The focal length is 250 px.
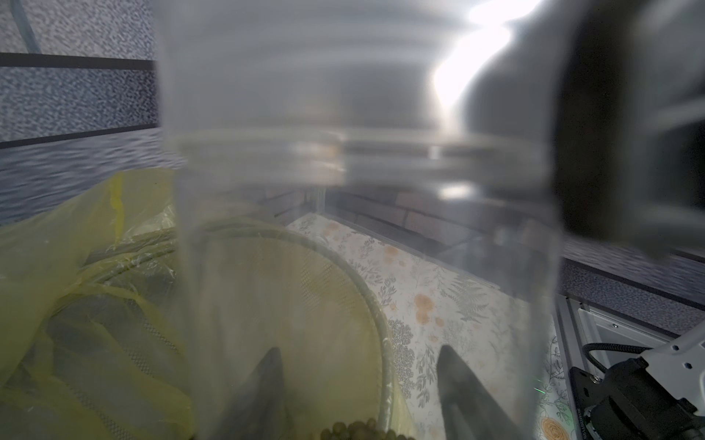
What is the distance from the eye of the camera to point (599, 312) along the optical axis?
596 millimetres

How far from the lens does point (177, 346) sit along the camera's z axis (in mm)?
230

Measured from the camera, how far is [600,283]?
22.92 inches

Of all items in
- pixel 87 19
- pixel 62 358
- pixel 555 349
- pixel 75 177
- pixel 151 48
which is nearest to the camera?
pixel 62 358

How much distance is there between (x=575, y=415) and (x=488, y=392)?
30.1 centimetres

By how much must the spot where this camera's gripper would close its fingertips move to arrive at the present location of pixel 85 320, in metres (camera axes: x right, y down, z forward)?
(-0.182, 0.013, 0.070)

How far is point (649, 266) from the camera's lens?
532 millimetres

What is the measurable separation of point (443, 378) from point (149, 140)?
0.53m

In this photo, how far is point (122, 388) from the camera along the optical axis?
187mm

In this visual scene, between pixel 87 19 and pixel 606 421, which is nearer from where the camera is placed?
pixel 87 19

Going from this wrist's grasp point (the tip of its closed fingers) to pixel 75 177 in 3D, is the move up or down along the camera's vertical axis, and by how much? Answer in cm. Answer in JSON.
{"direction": "up", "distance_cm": 10.5}

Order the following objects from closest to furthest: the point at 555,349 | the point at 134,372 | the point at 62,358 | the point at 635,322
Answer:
the point at 62,358
the point at 134,372
the point at 555,349
the point at 635,322

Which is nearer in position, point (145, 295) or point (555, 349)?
point (145, 295)

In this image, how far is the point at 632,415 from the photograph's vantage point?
32.4 centimetres

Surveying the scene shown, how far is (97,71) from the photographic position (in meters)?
0.34

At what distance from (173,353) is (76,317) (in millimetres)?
86

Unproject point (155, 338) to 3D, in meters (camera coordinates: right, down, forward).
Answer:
(-0.171, 0.096, 0.210)

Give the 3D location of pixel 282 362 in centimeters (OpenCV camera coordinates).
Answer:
(-5.2, 9.4, 17.2)

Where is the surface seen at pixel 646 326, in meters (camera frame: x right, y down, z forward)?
(0.685, 0.240, 0.581)

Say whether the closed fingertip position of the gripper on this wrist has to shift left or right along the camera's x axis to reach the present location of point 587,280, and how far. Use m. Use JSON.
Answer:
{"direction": "right", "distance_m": 0.553}

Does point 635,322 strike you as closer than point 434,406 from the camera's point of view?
No

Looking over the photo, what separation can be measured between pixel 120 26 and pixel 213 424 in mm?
493

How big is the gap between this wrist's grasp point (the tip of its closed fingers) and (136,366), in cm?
21.0

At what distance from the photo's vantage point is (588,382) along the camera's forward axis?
0.44 meters

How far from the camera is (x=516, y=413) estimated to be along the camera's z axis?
1.056 feet

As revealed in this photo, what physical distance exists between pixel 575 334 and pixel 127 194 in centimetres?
76.9

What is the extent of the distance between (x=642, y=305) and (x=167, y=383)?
2.945 ft
